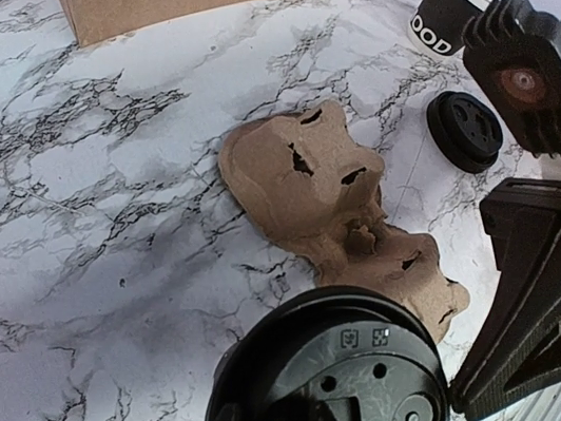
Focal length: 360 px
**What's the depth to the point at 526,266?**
10.4 cm or so.

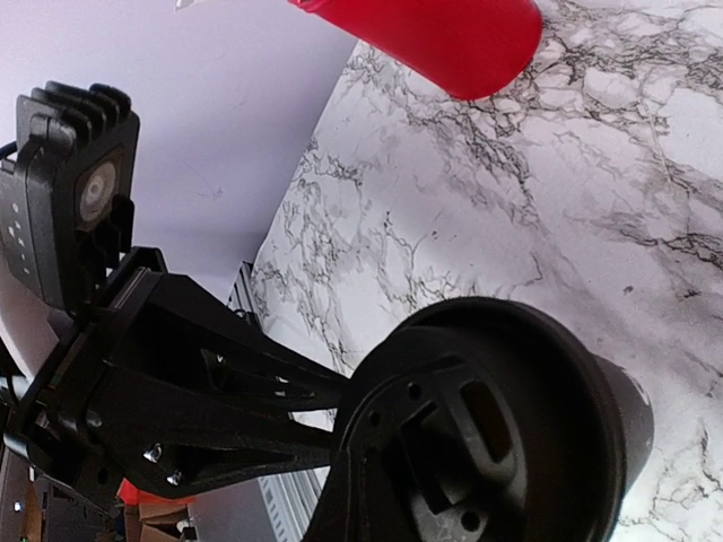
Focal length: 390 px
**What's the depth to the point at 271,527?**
37.1 cm or so.

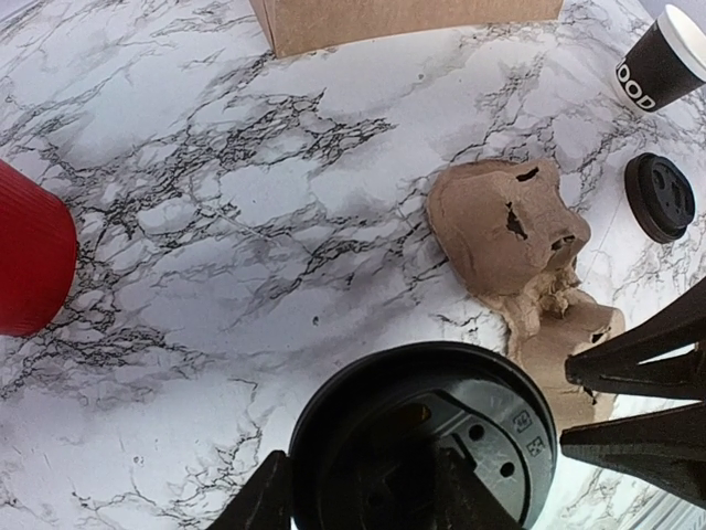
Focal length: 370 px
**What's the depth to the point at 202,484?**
18.5 cm or so.

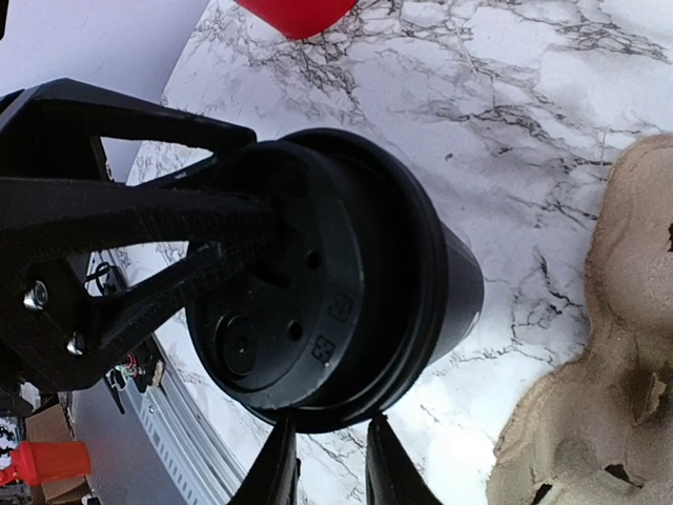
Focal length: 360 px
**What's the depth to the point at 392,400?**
7.9 cm or so.

